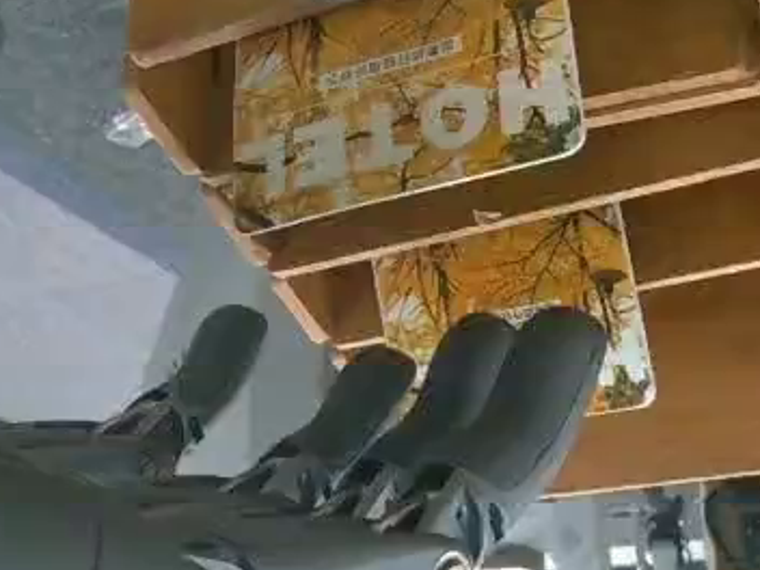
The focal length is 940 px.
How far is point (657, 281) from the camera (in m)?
0.191
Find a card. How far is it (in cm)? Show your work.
Position in the image: (406, 96)
Opposite edges: (233, 129), (573, 47)
Span in pixels = √((573 − 233)² + (129 − 47)²) = 350 px
Real span ≈ 5.5 cm
Depth = focal length × real span / span in pixels = 940 × 5.5 / 350 = 14.8 cm
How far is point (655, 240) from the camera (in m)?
0.193
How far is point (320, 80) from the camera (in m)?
0.147
